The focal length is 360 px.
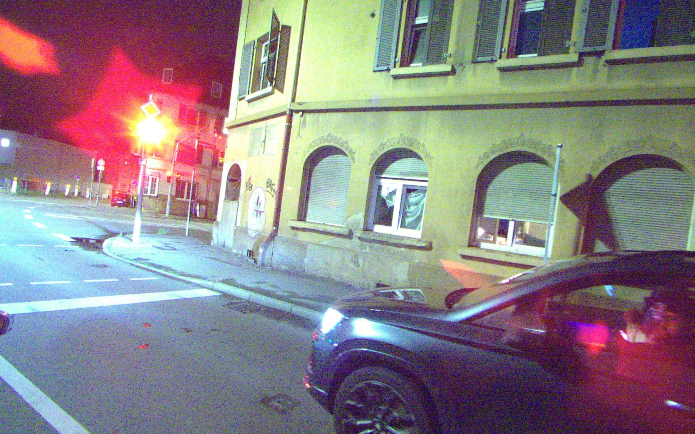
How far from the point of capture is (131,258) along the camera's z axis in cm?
873

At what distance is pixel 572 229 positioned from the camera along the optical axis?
238 inches

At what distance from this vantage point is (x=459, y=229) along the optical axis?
6.87 meters

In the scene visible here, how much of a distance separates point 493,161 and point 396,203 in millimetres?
2107

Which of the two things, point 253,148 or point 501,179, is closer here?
point 501,179

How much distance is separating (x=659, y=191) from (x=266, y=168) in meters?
8.30

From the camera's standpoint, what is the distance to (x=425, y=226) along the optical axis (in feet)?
23.6

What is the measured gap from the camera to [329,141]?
830 cm

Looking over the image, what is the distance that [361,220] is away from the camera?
25.8 feet

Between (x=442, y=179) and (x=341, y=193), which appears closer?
(x=442, y=179)

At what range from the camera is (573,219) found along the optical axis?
6.03 metres

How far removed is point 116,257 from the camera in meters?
8.65

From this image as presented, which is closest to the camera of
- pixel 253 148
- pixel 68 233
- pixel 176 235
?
pixel 253 148

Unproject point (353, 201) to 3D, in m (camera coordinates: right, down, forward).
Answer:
(0.09, -0.54, 7.96)

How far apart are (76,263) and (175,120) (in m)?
26.0

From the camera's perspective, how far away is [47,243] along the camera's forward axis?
9.18 metres

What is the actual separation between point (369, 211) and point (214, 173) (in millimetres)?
27745

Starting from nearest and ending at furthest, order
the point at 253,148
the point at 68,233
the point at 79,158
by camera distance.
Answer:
the point at 253,148
the point at 68,233
the point at 79,158

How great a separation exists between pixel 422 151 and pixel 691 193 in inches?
169

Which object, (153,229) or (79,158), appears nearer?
(153,229)

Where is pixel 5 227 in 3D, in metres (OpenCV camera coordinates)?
(-10.75, 0.01, 11.16)

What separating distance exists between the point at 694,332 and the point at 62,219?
19.8m

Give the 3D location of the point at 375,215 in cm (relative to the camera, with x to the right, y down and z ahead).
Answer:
(61, -26, 812)
